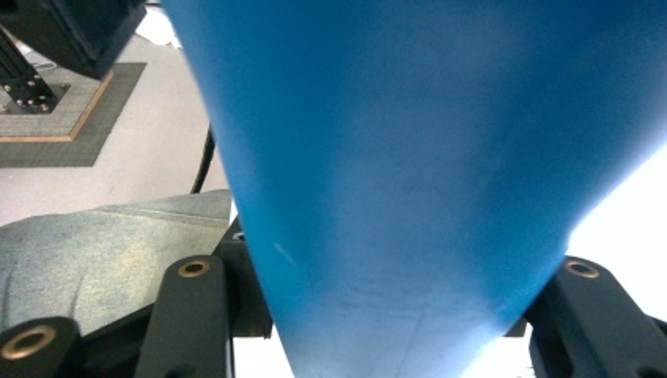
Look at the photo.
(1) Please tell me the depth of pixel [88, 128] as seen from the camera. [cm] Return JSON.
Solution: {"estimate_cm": 118.0}
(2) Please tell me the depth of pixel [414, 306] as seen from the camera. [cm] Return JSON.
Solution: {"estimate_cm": 6.2}
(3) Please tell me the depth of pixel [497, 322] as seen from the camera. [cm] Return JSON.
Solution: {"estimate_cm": 7.1}
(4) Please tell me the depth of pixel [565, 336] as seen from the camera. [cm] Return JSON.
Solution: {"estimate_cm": 6.1}
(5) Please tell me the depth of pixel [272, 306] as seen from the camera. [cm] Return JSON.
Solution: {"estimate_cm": 7.5}
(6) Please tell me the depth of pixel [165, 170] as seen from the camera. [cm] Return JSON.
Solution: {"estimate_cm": 107.5}
